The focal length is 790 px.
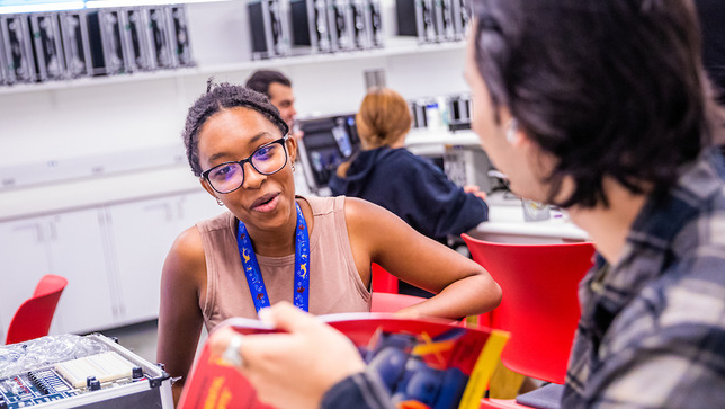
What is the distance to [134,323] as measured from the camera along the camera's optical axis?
5360 millimetres

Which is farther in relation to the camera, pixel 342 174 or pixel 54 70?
pixel 54 70

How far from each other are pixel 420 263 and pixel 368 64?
195 inches

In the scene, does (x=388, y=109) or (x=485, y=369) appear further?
(x=388, y=109)

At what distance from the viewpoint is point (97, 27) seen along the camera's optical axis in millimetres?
5049

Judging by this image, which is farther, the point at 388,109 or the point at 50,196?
the point at 50,196

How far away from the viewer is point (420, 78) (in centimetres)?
673

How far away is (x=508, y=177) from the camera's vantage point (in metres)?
0.77

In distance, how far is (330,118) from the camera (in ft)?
14.1

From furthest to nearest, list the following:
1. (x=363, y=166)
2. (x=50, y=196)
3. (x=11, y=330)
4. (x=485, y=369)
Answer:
1. (x=50, y=196)
2. (x=363, y=166)
3. (x=11, y=330)
4. (x=485, y=369)

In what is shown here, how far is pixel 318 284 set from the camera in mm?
1651

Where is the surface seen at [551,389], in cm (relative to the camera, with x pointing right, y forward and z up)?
(47, 200, -46)

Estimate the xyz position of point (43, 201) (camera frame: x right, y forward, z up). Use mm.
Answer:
(-2092, 5096, 22)

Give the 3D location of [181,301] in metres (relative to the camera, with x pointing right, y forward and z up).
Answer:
(-0.38, 1.63, -0.20)

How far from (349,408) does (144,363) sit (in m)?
0.71

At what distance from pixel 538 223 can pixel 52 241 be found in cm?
308

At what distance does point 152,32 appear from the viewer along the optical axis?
5200mm

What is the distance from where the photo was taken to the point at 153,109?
5774mm

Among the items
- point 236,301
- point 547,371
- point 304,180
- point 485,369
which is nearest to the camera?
point 485,369

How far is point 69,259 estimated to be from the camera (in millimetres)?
4886

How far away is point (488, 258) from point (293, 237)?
0.62 metres

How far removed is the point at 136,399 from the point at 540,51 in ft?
2.74

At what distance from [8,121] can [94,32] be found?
3.02ft
